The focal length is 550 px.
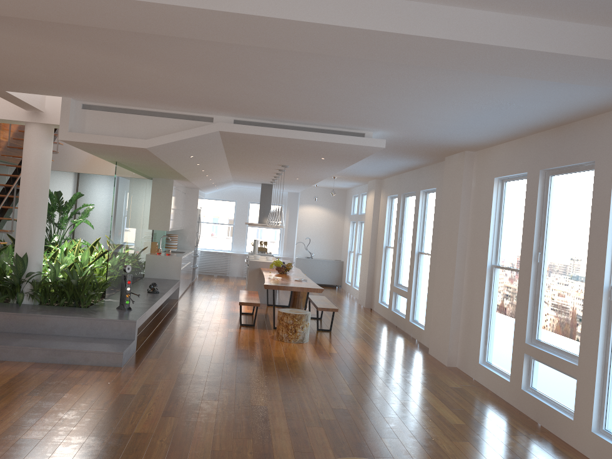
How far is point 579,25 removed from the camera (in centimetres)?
294

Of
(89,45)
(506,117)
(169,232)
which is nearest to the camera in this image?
(89,45)

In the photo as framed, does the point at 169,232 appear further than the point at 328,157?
Yes

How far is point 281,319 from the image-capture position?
7600 millimetres

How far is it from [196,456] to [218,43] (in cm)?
271

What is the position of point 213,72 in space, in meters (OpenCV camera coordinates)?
(-0.70, -1.20, 4.20)

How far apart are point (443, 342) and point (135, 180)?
539cm

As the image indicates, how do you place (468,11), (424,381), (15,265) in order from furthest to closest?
(15,265) > (424,381) > (468,11)

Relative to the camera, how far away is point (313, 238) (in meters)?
15.4

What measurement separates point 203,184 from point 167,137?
6338 millimetres

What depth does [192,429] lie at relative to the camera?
164 inches

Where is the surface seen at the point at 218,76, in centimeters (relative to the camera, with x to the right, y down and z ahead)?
(-68, -119, 431)

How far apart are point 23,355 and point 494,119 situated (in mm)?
5107

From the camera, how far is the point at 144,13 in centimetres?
286

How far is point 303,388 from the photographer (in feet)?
18.0

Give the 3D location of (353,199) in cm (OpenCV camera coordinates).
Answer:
(126, -79, 1464)

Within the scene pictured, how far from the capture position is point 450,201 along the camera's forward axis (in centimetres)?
728

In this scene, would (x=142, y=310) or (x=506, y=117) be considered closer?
(x=506, y=117)

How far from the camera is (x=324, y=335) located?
327 inches

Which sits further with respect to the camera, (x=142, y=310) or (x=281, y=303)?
(x=281, y=303)

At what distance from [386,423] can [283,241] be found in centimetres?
1134

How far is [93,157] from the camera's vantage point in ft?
35.8

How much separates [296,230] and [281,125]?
9596mm
